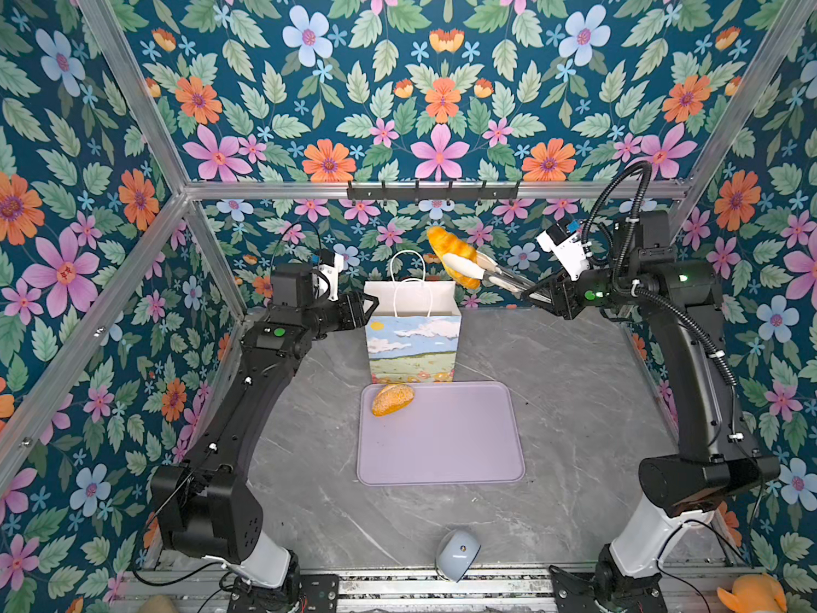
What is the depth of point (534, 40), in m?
0.730
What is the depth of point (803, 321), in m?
0.708
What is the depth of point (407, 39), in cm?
72.7
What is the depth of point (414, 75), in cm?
77.4
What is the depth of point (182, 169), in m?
0.922
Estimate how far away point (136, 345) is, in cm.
83.2
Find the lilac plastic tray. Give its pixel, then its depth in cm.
(466, 432), 98.6 cm
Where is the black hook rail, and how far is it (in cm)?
(417, 193), 92.7 cm
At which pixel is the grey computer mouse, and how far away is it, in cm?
(456, 551), 72.7 cm
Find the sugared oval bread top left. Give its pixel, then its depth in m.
(389, 400), 0.979 m
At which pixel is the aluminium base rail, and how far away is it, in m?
(717, 594), 0.715 m
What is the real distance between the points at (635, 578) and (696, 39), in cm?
95.5
